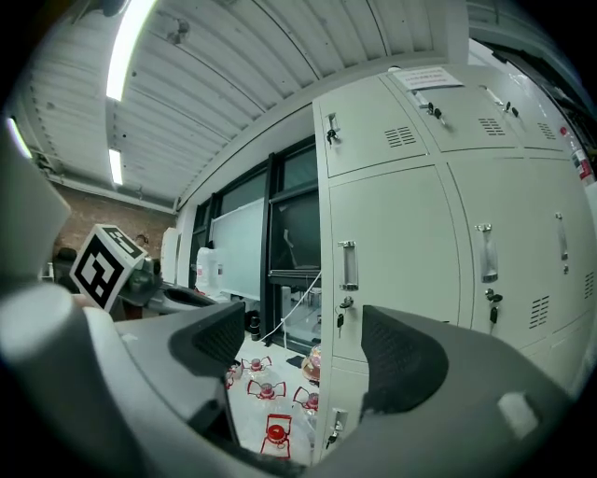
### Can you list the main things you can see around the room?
Metal lockers, keys, ceiling lights, windows, red-framed objects, a marker cube

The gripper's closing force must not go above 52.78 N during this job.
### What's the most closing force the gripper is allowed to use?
The gripper may use a closing force of at most 52.78 N.

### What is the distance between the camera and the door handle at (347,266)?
0.30 meters.

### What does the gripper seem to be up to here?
It seems to be reaching with open jaws toward the red-framed objects on the white surface.

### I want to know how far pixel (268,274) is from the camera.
1.35 meters.

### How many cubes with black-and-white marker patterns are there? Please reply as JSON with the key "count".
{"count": 1}

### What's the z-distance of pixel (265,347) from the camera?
1.12 meters.

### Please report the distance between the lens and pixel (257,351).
1.06 meters.

